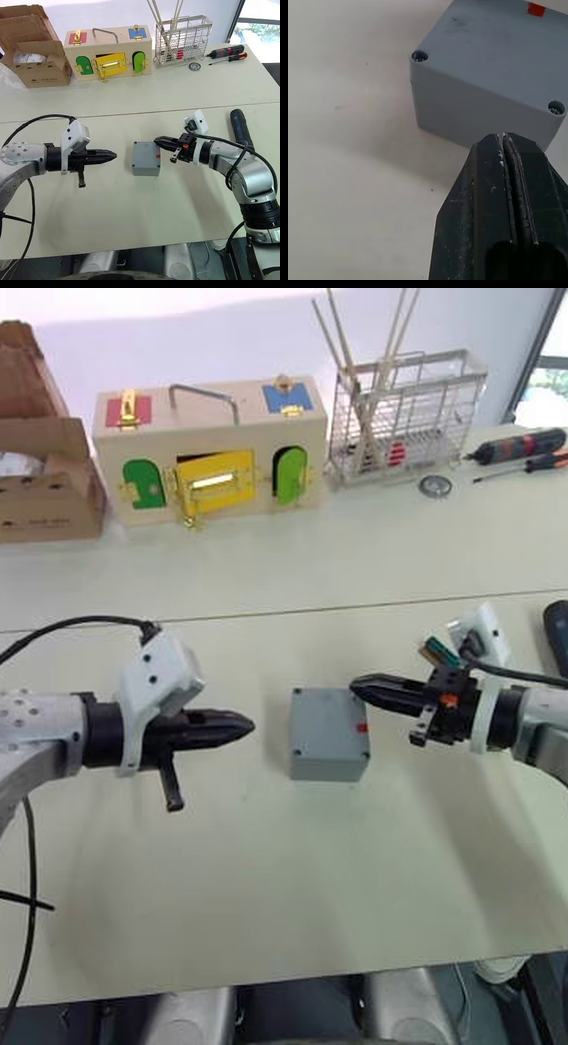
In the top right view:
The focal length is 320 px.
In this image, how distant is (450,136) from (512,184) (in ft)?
0.373

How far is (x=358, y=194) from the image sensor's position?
17.9cm

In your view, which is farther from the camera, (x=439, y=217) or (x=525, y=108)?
(x=525, y=108)

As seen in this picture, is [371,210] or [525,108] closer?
[525,108]

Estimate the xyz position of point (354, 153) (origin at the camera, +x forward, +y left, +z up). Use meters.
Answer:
(0.192, 0.042, -0.007)

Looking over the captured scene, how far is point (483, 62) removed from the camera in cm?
14.6

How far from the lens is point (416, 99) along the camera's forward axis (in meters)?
0.168

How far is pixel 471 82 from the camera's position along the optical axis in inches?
5.49

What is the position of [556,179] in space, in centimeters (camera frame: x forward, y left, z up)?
(6.9, -2.9, -0.9)

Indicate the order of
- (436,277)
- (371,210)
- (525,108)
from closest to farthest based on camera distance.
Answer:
(436,277), (525,108), (371,210)

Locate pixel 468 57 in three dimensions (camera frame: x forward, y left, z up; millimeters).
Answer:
(148, -19, 39)

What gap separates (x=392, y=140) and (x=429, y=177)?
3.2 cm

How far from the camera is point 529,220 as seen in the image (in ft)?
0.197

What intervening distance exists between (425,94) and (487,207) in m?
0.104

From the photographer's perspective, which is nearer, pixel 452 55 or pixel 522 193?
pixel 522 193

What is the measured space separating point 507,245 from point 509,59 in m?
0.108

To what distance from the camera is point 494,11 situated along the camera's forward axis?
16.5 cm

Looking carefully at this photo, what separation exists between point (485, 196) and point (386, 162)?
126mm

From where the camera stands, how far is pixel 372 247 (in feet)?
0.540

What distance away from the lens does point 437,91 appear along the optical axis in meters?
0.155

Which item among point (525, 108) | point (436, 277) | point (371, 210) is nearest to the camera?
point (436, 277)

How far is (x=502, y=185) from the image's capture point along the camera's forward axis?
0.068m

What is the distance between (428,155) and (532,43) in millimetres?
85
